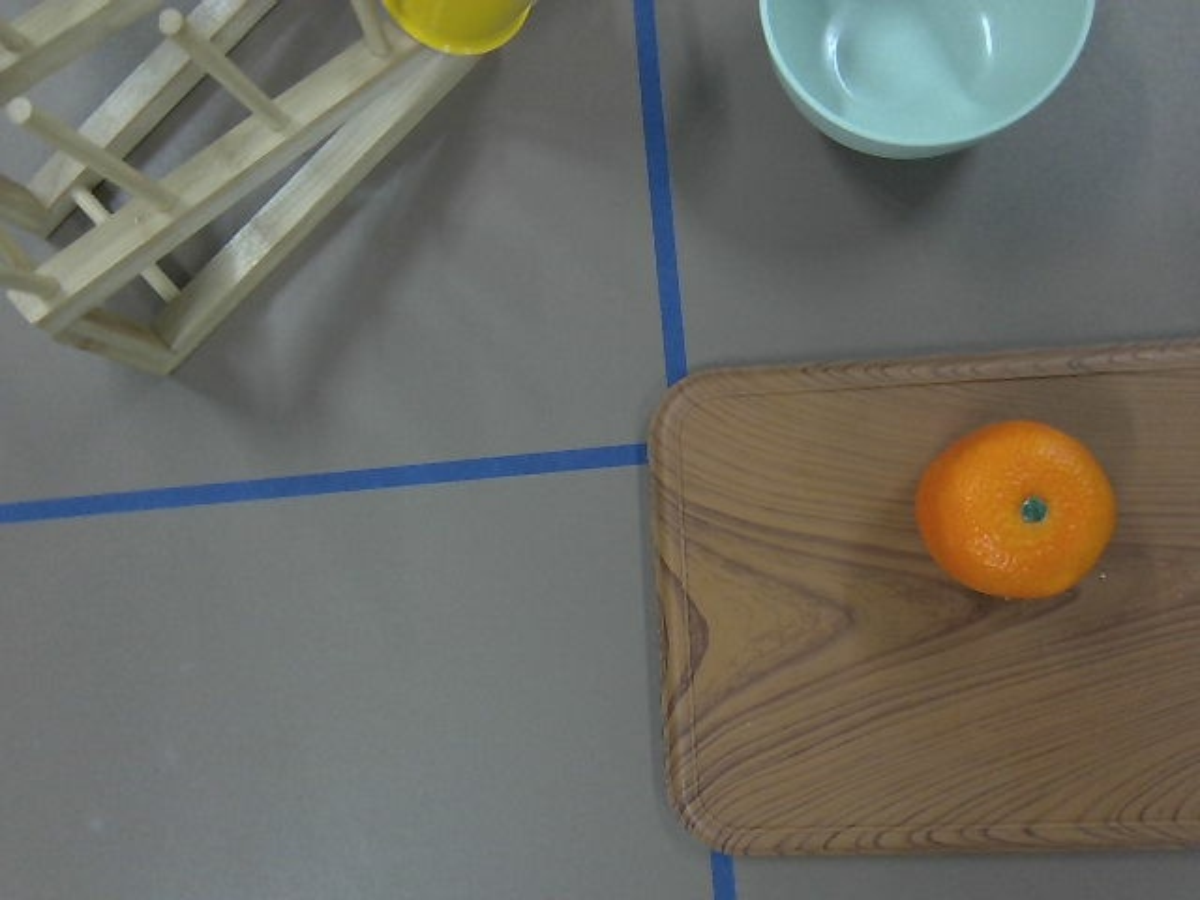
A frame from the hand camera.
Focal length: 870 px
Question: Looking at the orange at pixel (1015, 501), how wide is it? Roughly is fine.
Answer: approximately 7 centimetres

Question: Can you tell how far the orange at pixel (1015, 501) is from the camera? Roughly is fine.
Answer: approximately 33 centimetres

